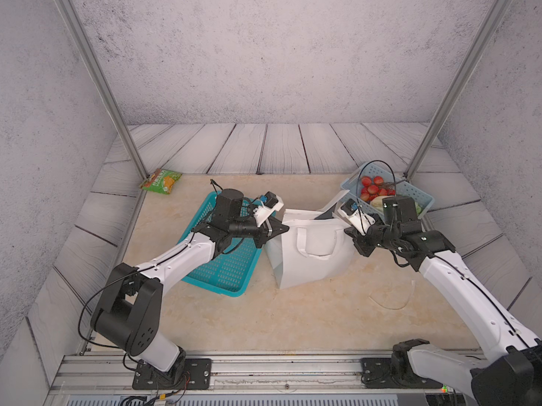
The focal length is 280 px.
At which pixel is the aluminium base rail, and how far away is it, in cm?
(296, 371), 76.1 cm
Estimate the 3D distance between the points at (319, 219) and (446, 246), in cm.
31.7
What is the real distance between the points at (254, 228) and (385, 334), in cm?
50.3
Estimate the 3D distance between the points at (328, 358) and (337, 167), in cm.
76.3
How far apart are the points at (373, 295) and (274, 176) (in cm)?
60.8
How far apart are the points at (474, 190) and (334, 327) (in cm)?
62.8
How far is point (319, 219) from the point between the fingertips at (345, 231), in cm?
8.5
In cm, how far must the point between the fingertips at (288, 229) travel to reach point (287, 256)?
8.5
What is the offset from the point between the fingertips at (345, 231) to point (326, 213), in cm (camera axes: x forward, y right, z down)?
-3.3, -6.1, -5.2
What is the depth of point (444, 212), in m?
1.053
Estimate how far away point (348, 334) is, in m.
0.817
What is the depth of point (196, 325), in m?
0.839
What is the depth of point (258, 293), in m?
0.899
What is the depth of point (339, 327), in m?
0.826
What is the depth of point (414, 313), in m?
0.854
